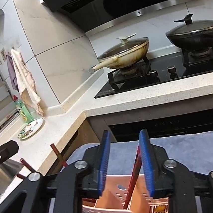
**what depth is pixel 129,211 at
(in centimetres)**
Somewhere near 18 centimetres.

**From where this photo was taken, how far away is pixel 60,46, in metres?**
Estimated at 0.88 metres.

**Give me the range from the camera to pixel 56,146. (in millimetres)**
I'd estimate 593 millimetres.

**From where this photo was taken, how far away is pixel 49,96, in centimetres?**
83 centimetres from the camera.

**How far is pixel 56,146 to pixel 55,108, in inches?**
They're about 12 inches apart.

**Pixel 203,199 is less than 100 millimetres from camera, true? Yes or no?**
Yes

